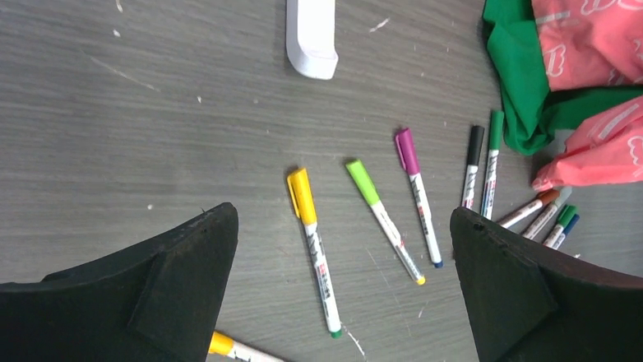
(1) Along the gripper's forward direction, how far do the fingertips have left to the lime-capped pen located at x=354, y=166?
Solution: approximately 0.099 meters
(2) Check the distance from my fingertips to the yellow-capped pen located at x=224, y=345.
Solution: approximately 0.156 meters
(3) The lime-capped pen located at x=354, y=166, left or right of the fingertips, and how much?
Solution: 0.008 meters right
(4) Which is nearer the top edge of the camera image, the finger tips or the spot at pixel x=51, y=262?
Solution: the finger tips
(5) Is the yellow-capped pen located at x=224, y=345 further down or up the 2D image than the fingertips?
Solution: down
